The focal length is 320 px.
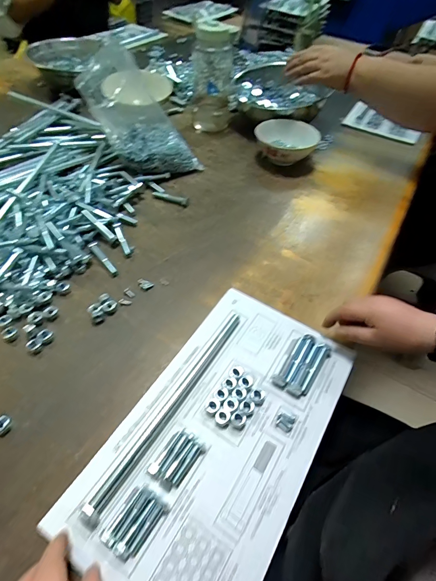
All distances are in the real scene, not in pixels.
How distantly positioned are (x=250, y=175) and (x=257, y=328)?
0.399 meters

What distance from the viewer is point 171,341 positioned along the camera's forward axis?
1.362 ft

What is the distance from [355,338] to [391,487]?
7.69 inches

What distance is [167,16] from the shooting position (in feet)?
4.913

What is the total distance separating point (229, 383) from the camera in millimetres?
369

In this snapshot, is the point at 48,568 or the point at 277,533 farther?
the point at 277,533

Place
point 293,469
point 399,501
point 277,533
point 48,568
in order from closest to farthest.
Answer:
point 399,501, point 48,568, point 277,533, point 293,469

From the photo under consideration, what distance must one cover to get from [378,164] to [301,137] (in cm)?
19.7

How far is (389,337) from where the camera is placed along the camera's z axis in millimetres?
352

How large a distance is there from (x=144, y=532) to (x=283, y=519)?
127mm

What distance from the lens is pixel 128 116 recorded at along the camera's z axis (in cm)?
65.3

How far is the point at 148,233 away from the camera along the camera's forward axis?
54.4 cm

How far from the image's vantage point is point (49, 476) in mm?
316

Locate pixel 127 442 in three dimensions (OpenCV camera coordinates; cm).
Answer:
(-9.4, 15.8, 33.1)

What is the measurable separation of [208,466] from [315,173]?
61.7 cm

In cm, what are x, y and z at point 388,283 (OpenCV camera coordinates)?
(75.1, -3.3, 140.0)

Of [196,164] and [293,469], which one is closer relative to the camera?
[293,469]

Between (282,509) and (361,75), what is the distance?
2.464 ft

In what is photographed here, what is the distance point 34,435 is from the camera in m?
0.340

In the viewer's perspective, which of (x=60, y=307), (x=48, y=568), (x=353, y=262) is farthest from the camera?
(x=353, y=262)

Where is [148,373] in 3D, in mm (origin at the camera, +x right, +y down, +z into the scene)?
(-83, 99, 382)

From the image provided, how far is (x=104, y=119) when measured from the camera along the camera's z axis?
60.9 centimetres

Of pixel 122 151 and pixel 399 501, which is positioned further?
pixel 122 151
